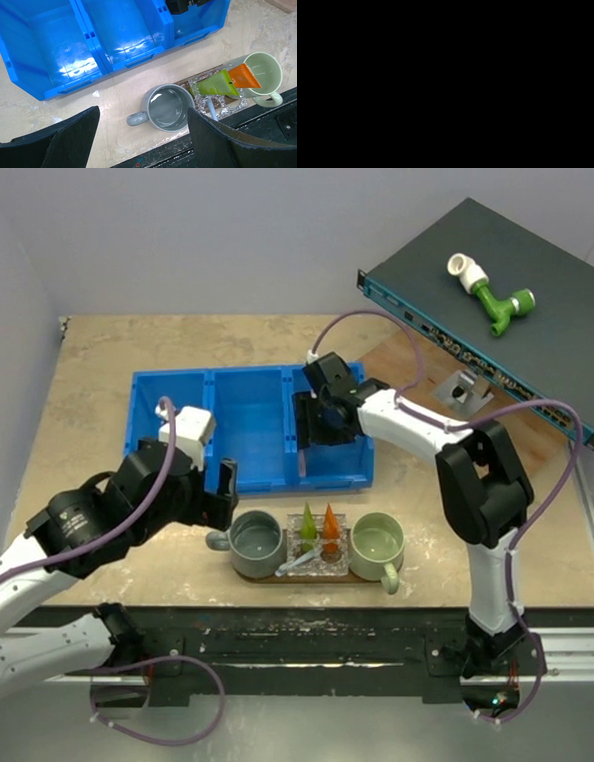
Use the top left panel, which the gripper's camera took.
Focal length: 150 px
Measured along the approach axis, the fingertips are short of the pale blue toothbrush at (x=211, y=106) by 82 mm.
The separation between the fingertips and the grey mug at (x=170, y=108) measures 219 mm.
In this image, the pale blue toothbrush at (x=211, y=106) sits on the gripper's right.
